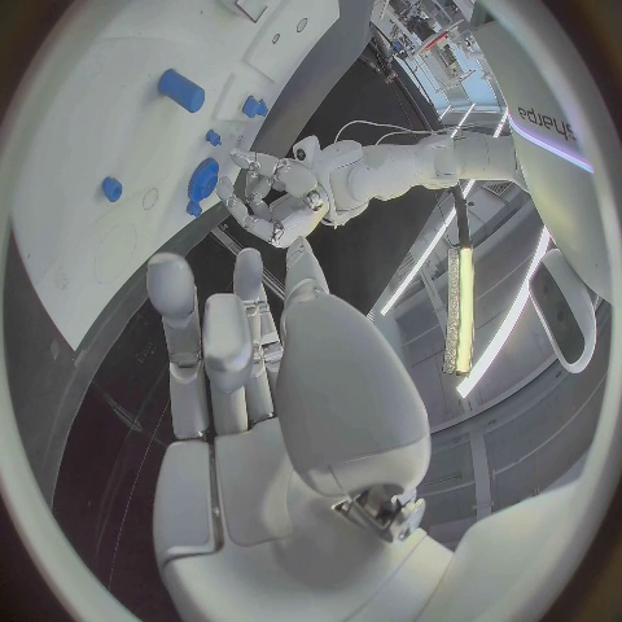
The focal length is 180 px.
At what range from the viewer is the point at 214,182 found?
0.804 feet

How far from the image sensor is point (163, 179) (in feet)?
0.492

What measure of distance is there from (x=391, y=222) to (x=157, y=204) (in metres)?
1.385

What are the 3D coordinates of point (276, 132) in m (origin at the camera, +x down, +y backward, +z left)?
(-0.395, -0.389, 0.080)

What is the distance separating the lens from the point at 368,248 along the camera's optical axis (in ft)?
4.104

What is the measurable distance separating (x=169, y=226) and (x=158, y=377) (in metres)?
0.788

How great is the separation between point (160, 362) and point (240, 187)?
0.799 meters

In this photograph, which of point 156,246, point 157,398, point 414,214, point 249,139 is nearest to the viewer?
point 156,246

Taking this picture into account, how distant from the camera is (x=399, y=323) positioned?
284.5 cm

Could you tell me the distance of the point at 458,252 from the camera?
0.511m

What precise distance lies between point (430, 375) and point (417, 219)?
239.5cm

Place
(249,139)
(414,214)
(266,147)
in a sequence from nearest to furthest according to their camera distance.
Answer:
(249,139) → (266,147) → (414,214)

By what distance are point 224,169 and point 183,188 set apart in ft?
0.397

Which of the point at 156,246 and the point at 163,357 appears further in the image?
the point at 163,357

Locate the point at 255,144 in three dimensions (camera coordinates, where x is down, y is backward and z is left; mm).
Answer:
(-318, -339, 118)

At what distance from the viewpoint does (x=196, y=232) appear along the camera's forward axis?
360mm

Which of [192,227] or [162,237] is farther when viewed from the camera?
[192,227]

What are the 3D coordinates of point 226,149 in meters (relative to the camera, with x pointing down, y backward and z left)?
(-0.229, -0.244, 0.141)

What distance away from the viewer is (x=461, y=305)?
0.491m

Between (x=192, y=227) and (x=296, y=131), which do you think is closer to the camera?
(x=192, y=227)

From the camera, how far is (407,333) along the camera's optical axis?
9.140ft

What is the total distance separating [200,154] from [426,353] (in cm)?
344.7

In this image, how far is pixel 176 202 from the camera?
0.210 meters
